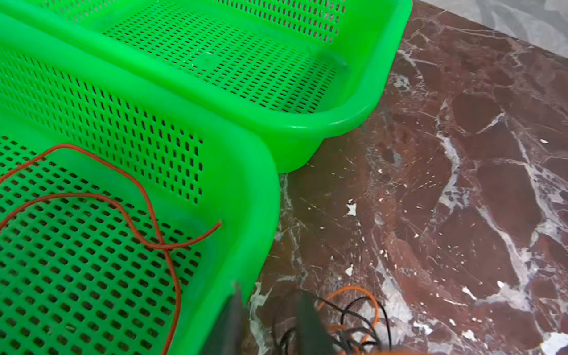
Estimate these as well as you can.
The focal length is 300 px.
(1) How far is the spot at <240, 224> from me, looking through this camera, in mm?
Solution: Looks like 161 mm.
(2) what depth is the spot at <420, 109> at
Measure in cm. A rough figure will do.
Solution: Roughly 35 cm from the viewpoint.
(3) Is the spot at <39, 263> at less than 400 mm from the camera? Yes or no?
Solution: yes
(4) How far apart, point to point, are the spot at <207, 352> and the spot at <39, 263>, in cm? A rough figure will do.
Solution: Just about 21 cm.
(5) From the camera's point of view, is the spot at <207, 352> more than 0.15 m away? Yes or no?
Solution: no
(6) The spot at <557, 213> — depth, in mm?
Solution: About 293 mm from the camera.
